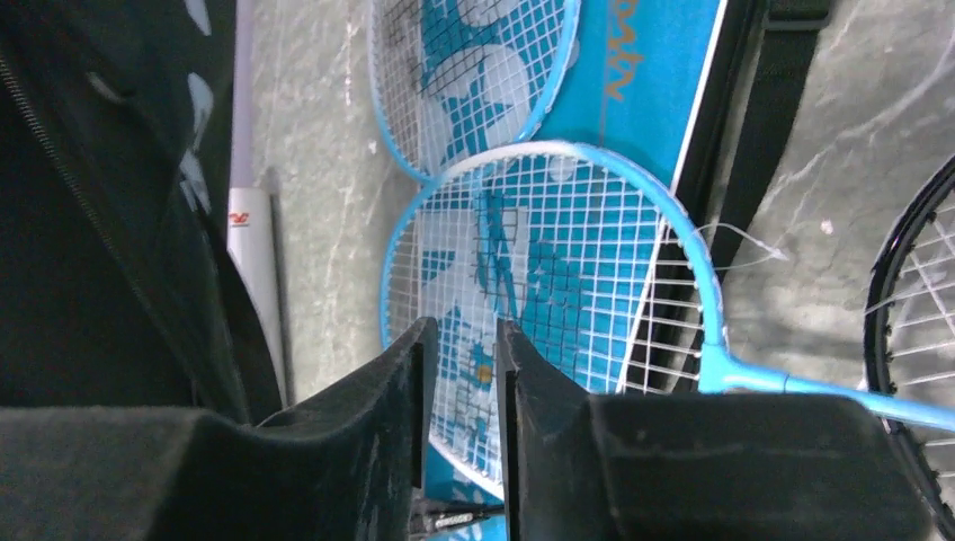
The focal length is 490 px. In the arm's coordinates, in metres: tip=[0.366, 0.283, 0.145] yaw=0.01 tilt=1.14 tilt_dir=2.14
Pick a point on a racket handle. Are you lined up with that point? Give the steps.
Racket handle: pixel (913, 411)
Going straight down, the gripper lands at: (668, 309)
Error right in the picture ≈ 0.088 m
Error up in the picture ≈ -0.027 m
Picture right, in the arm's axes = (cos(yaw), sin(yaw)) = (cos(0.01), sin(0.01)) = (1.000, 0.010)
Picture up, in the arm's axes = (-sin(yaw), cos(yaw)) = (-0.010, 1.000)
Move = error right * picture right + error up * picture up = 0.088 * (1.000, 0.010) + (-0.027) * (-0.010, 1.000) = (0.088, -0.026) m
Goal = tip + move = (0.366, 0.283) + (0.088, -0.026) = (0.454, 0.257) m
Length of the move = sqrt(0.088^2 + (-0.026)^2) = 0.092 m
Lined up (within 0.02 m)? 0.092 >= 0.02, so no
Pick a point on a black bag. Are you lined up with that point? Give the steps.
Black bag: pixel (131, 331)
Going straight down, the gripper lands at: (668, 309)
Error right in the picture ≈ -0.169 m
Error up in the picture ≈ -0.010 m
Picture right, in the arm's axes = (cos(yaw), sin(yaw)) = (cos(0.01), sin(0.01)) = (1.000, 0.010)
Picture up, in the arm's axes = (-sin(yaw), cos(yaw)) = (-0.010, 1.000)
Move = error right * picture right + error up * picture up = -0.169 * (1.000, 0.010) + (-0.010) * (-0.010, 1.000) = (-0.169, -0.012) m
Goal = tip + move = (0.366, 0.283) + (-0.169, -0.012) = (0.197, 0.271) m
Length of the move = sqrt((-0.169)^2 + (-0.012)^2) = 0.169 m
Lined up (within 0.02 m)? 0.169 >= 0.02, so no
